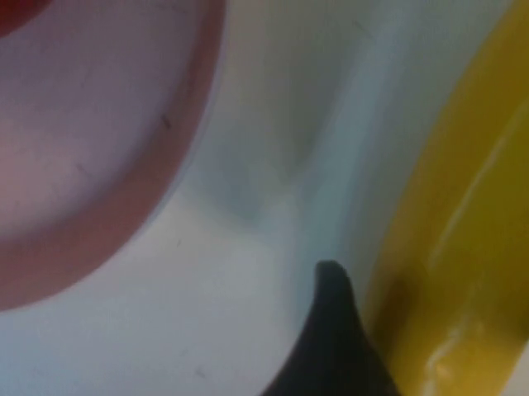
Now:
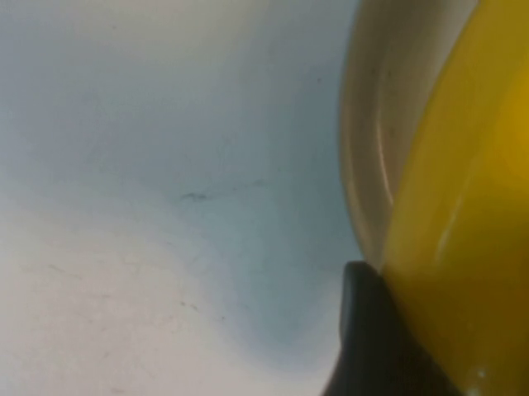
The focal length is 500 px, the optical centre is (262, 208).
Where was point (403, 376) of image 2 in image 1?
on the gripper
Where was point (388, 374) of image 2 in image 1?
on the gripper
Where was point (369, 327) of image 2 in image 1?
on the gripper
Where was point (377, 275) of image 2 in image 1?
on the gripper
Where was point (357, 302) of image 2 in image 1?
on the gripper
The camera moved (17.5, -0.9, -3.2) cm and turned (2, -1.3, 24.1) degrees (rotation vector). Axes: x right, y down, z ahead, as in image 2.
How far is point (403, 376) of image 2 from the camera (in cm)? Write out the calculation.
In image 1: it moves with the camera, so can't triangulate
Depth ≈ 7.3 cm
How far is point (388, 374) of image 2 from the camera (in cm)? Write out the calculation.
In image 1: it moves with the camera, so can't triangulate
Depth ≈ 7.3 cm
